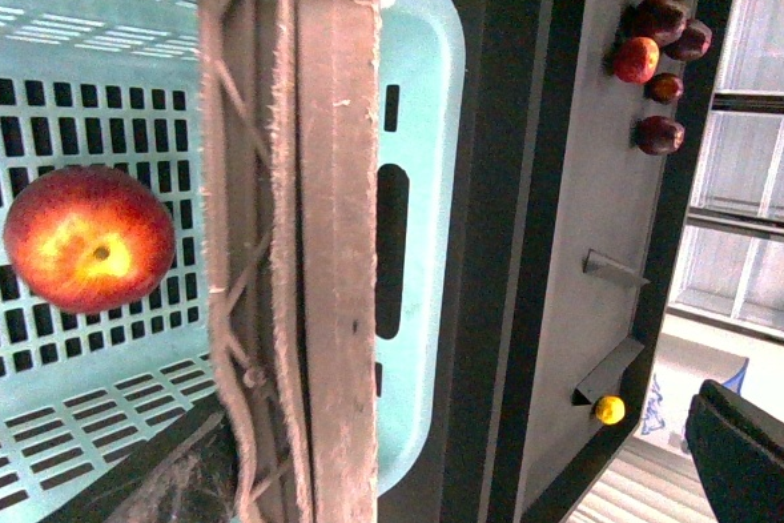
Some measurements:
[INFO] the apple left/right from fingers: 17.0 cm left
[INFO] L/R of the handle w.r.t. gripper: left
